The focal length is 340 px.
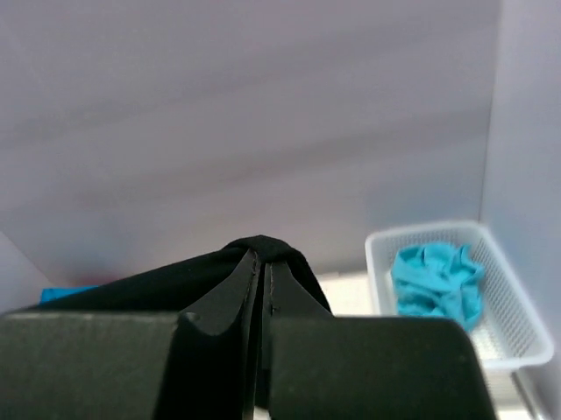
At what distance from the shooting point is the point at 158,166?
2.477 feet

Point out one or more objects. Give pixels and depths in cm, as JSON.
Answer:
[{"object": "crumpled turquoise t-shirt", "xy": [438, 280], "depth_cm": 68.3}, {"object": "white lattice basket", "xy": [517, 325], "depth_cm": 60.6}]

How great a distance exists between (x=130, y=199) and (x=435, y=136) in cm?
69.0

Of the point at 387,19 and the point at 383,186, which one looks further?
the point at 383,186

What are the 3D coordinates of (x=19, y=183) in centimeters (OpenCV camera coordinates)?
(-62.4, -7.7, 81.0)

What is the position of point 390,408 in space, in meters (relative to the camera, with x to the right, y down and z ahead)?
(0.009, 0.016, 0.029)

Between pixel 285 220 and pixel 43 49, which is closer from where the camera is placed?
pixel 43 49

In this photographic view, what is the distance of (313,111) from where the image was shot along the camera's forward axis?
2.153ft

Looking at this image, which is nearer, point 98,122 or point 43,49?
point 43,49

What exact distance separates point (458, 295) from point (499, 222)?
169 millimetres

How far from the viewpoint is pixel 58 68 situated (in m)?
0.64

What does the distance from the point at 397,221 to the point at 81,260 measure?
85.8 centimetres

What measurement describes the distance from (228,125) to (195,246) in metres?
0.35

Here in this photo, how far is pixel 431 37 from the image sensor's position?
22.19 inches

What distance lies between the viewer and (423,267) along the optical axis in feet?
2.44

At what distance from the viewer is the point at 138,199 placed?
81.6 cm

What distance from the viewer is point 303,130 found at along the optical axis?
2.236 ft

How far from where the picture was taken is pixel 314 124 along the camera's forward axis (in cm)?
67.2
